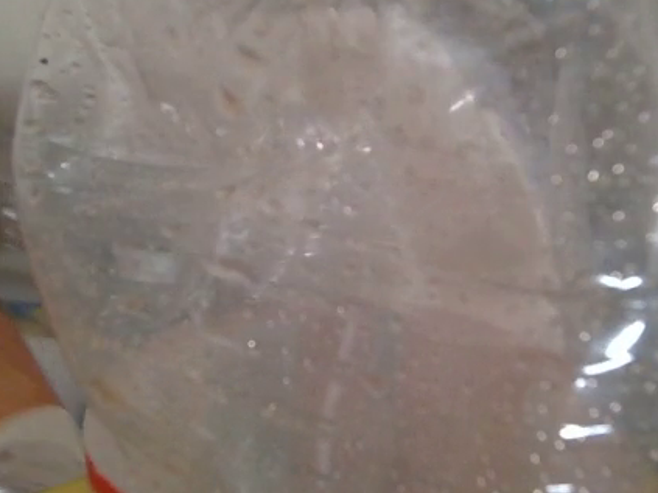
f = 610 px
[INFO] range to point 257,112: 15.0 centimetres.
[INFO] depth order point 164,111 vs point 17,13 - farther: Point 17,13.
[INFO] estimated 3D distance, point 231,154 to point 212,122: 1.0 centimetres.
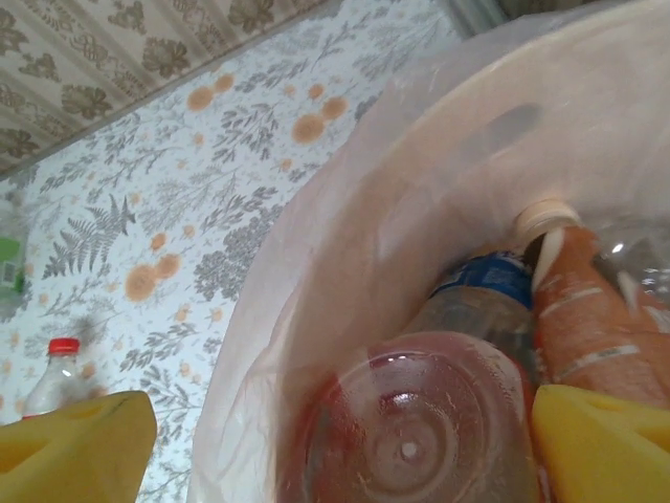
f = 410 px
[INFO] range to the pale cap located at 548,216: 20.9 centimetres.
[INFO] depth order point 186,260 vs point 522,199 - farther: Point 186,260.
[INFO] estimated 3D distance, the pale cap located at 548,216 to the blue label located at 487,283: 4.9 centimetres.
